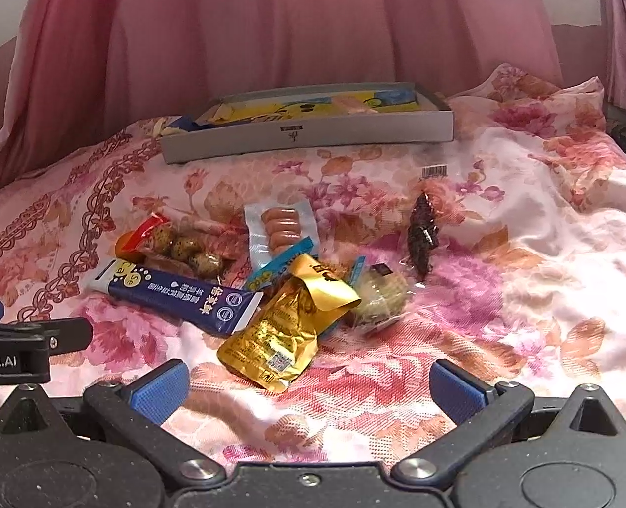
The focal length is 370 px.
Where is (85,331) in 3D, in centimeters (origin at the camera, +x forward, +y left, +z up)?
(17.3, 12.5, -4.1)

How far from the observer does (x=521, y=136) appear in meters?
0.420

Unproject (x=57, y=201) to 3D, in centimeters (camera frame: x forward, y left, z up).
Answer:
(40.4, 33.7, 7.5)

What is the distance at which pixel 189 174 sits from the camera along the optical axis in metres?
0.393

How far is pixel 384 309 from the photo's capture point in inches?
9.87

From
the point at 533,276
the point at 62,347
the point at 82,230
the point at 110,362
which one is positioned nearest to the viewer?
the point at 62,347

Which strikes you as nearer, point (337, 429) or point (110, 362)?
point (337, 429)

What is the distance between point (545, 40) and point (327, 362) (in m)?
0.567

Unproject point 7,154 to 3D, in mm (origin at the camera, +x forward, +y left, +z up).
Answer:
(524, 595, 206)

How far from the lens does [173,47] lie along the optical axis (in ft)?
1.994

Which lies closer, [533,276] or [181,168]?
[533,276]

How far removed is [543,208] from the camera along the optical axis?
0.316 meters

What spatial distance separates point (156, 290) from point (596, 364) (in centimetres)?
33.9

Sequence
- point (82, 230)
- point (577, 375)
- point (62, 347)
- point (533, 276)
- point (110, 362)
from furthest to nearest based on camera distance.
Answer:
point (82, 230) → point (533, 276) → point (110, 362) → point (577, 375) → point (62, 347)

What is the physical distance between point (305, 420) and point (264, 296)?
126 millimetres

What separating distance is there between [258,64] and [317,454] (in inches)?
27.98

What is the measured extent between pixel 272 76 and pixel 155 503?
0.758 meters

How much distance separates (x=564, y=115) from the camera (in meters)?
0.443

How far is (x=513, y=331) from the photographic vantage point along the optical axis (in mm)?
235

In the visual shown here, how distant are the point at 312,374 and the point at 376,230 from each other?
0.166 meters

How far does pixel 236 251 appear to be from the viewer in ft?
1.129

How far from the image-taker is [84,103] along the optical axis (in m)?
0.631
